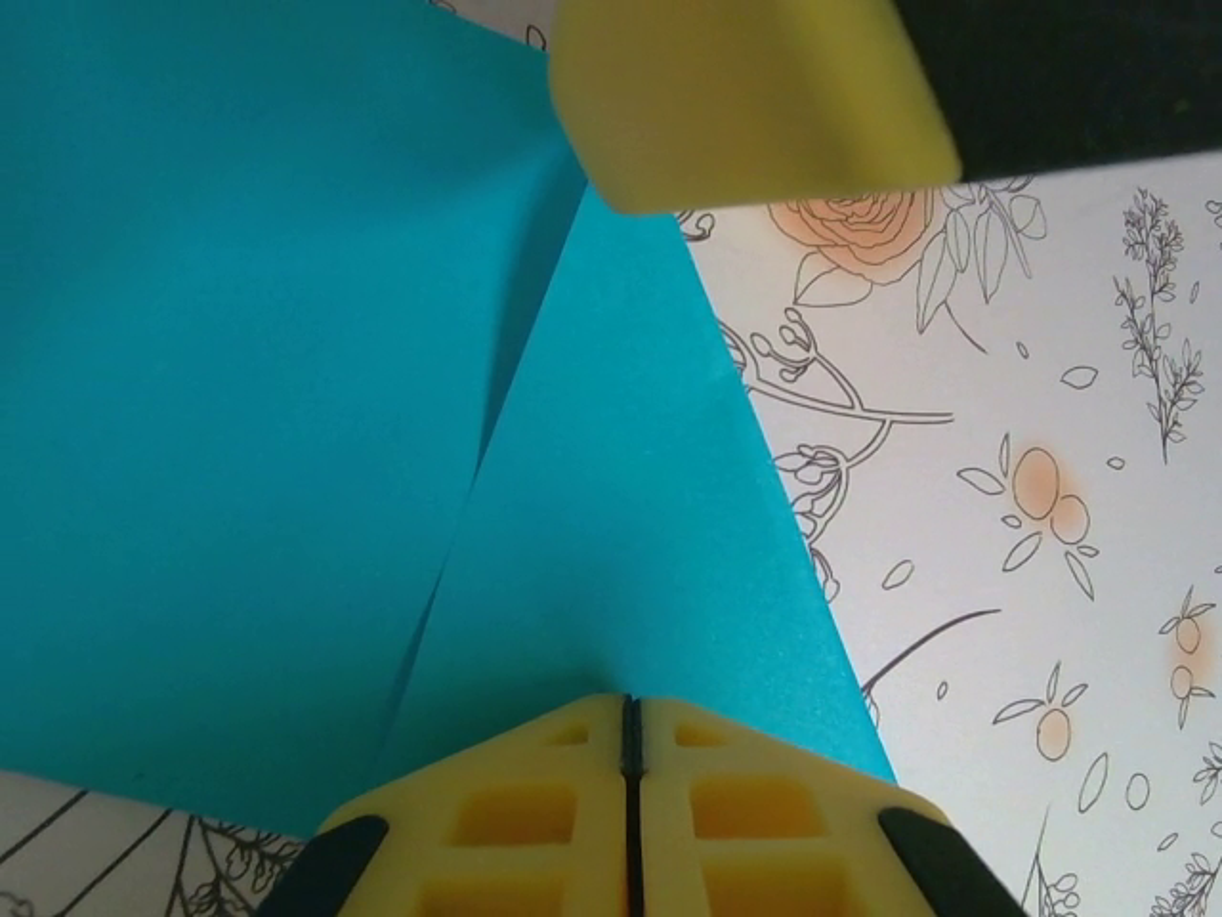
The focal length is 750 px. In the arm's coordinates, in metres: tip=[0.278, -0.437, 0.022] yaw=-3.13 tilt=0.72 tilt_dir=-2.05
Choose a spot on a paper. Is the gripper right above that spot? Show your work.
Paper: at (287, 381)
Going straight down, the gripper lands at: (621, 727)
Error right in the image ≈ -0.042 m
Error up in the image ≈ 0.042 m
Image right, in the arm's axes = (cos(yaw), sin(yaw)) = (cos(-3.13), sin(-3.13)) = (-1.000, -0.012)
Image up, in the arm's axes = (-sin(yaw), cos(yaw)) = (0.012, -1.000)
Move = error right × image right + error up × image up = -0.042 × (-1.000, -0.012) + 0.042 × (0.012, -1.000) = (0.043, -0.041) m
Goal = tip + move = (0.278, -0.437) + (0.043, -0.041) = (0.321, -0.478) m
Length of the move = √(0.043² + (-0.041)²) = 0.059 m
Lined up (within 0.02 m)? 0.059 ≥ 0.02, so no
